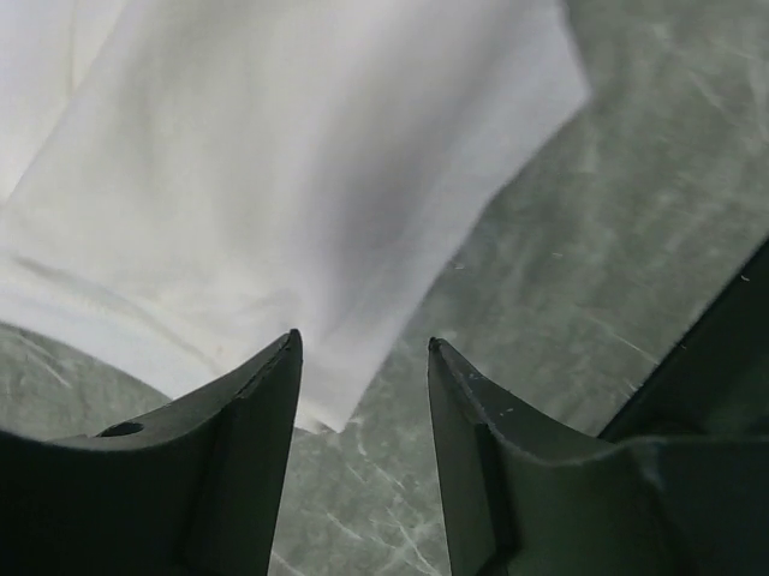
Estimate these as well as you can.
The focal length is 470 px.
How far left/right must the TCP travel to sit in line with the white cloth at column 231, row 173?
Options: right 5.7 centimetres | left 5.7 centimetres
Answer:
left 5.7 centimetres
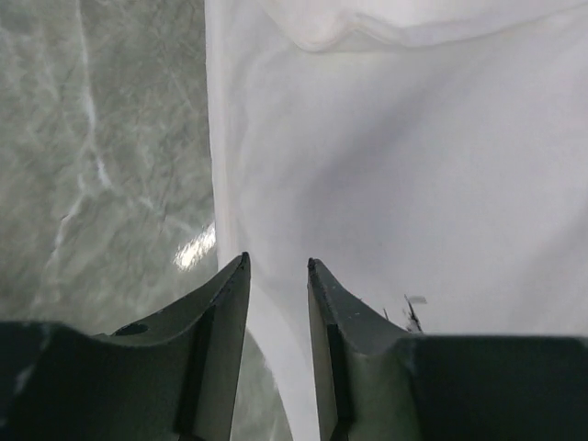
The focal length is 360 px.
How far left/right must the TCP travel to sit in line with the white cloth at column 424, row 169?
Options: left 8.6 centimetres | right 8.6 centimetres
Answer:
right 8.6 centimetres
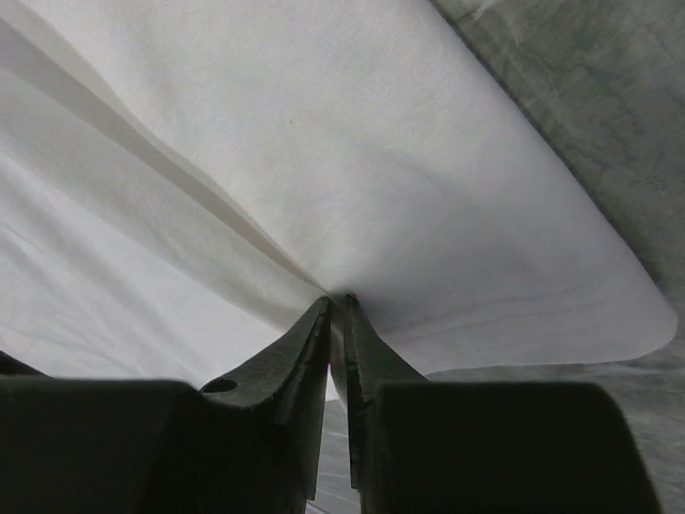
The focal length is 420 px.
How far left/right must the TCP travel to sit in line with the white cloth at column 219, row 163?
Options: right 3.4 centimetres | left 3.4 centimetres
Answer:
left 3.4 centimetres
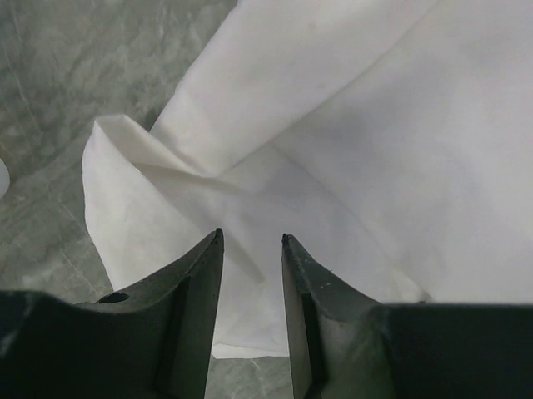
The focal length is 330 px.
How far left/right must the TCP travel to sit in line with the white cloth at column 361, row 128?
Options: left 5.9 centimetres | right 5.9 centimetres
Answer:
right 5.9 centimetres
